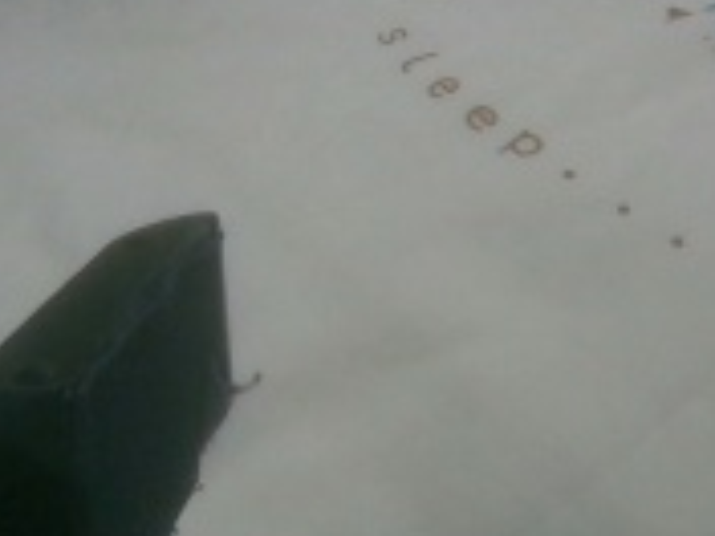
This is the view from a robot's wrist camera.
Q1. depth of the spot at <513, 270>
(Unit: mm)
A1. 185

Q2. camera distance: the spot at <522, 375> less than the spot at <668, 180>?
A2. yep

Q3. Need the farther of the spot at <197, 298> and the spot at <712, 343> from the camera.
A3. spot at <712, 343>

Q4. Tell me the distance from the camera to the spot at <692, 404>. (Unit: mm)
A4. 161

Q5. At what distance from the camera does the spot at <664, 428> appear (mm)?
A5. 158

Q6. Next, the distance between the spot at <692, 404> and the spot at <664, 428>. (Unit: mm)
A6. 8

